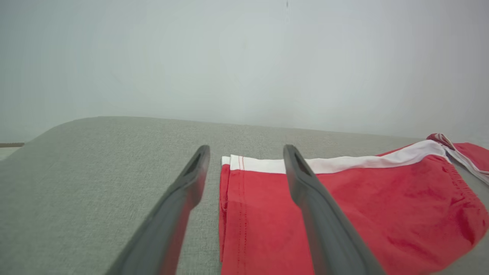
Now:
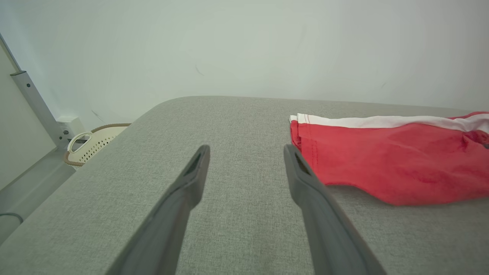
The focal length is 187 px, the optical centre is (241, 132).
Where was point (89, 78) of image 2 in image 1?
out of view
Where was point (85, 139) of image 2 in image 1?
out of view
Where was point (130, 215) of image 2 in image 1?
out of view
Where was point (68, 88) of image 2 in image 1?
out of view
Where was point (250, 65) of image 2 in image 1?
[185, 81]
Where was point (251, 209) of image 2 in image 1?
out of view
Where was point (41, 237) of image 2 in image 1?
out of view
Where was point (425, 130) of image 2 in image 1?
[366, 178]
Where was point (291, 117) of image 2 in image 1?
[223, 160]
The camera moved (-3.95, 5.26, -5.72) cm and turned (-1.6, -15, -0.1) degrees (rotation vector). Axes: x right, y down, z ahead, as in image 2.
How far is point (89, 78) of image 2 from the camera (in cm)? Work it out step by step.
Match in image 1: out of view, so can't triangulate
Estimated depth ≈ 66.5 cm
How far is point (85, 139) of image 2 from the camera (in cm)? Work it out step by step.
Match in image 1: out of view, so can't triangulate
Estimated depth ≈ 68.0 cm
